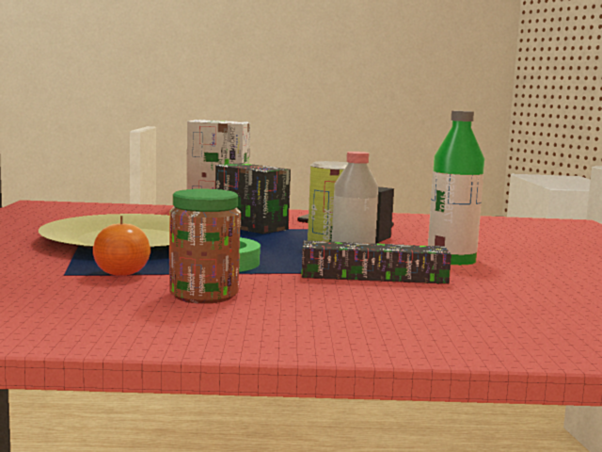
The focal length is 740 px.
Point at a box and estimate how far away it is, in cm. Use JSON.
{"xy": [375, 262], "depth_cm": 89.4}
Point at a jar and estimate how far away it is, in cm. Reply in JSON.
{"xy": [204, 246], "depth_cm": 76.6}
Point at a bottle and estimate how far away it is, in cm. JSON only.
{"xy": [457, 191], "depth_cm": 98.7}
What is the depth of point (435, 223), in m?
1.012
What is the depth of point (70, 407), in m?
2.180
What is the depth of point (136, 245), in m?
0.858
